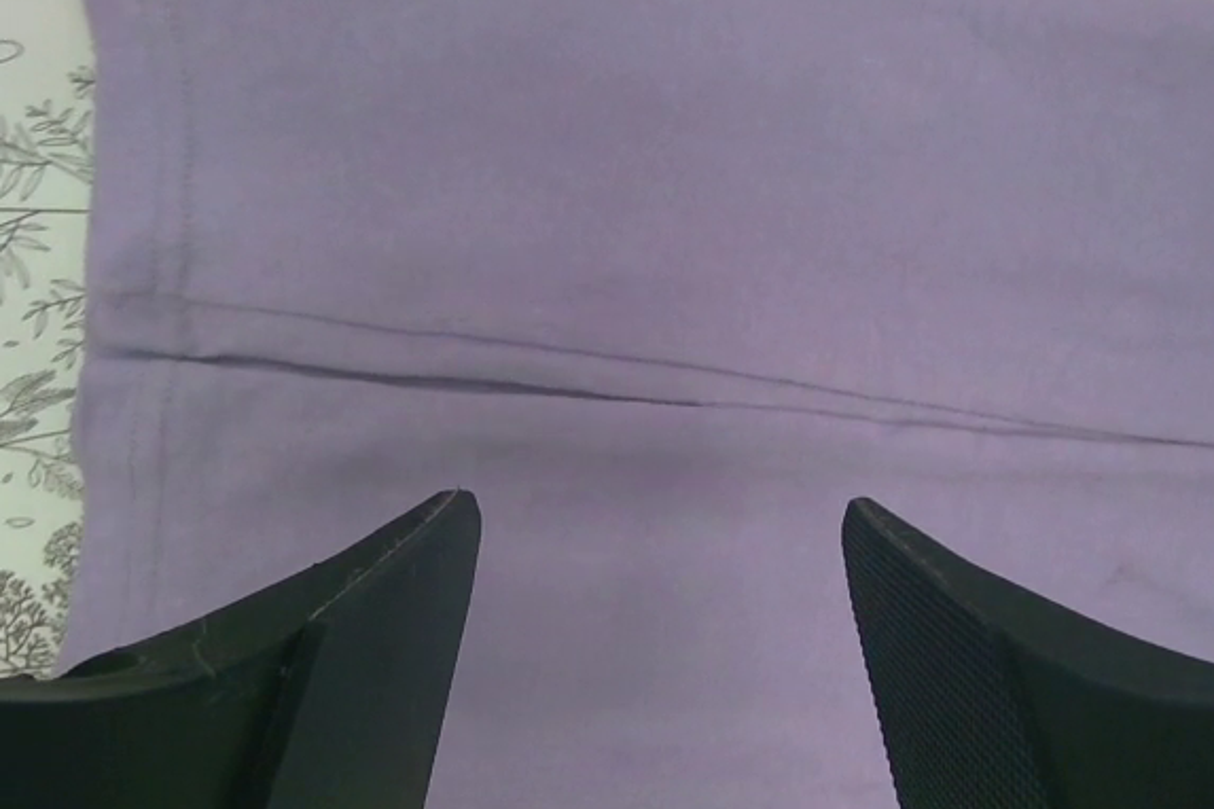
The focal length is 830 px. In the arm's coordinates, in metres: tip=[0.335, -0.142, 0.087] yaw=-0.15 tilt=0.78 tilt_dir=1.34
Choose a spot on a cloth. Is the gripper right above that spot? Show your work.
Cloth: pixel (666, 236)
Spot straight below the gripper: (637, 458)
Error right in the picture ~ 0.007 m
Error up in the picture ~ 0.057 m
Picture right, in the arm's axes = (cos(yaw), sin(yaw)) = (cos(-0.15), sin(-0.15)) = (0.989, -0.149)
Picture up, in the arm's axes = (-sin(yaw), cos(yaw)) = (0.149, 0.989)
Move = error right * picture right + error up * picture up = 0.007 * (0.989, -0.149) + 0.057 * (0.149, 0.989) = (0.015, 0.055) m
New position = tip + move = (0.335, -0.142) + (0.015, 0.055) = (0.350, -0.087) m
Distance to move = sqrt(0.015**2 + 0.055**2) = 0.057 m
Lined up (within 0.02 m)? 0.057 >= 0.02, so no
